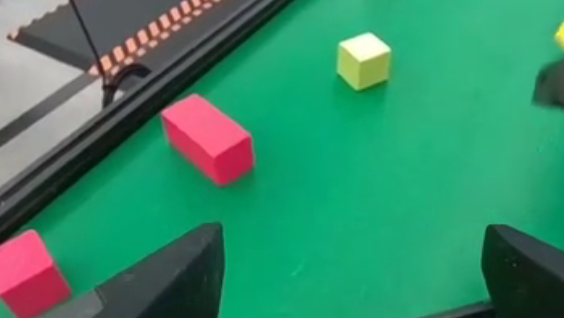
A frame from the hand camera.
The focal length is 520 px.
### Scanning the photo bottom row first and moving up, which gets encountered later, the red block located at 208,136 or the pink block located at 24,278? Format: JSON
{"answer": "the red block"}

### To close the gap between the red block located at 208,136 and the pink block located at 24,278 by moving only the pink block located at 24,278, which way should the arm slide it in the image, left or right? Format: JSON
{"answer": "right"}

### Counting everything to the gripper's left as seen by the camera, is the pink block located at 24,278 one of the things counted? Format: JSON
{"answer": "yes"}

